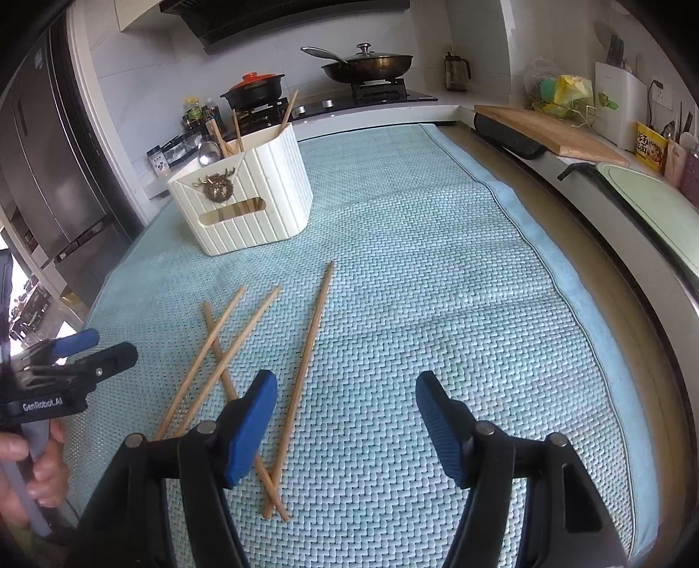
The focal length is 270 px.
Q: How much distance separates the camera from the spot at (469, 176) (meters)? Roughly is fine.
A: 0.36 meters
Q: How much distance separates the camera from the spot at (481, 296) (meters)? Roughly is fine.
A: 0.22 meters
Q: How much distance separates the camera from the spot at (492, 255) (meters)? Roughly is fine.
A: 0.24 meters
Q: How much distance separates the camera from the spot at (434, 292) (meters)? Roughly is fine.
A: 0.23 meters
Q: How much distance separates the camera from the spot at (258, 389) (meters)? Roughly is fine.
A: 0.09 meters
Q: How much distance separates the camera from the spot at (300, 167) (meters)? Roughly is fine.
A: 0.33 meters
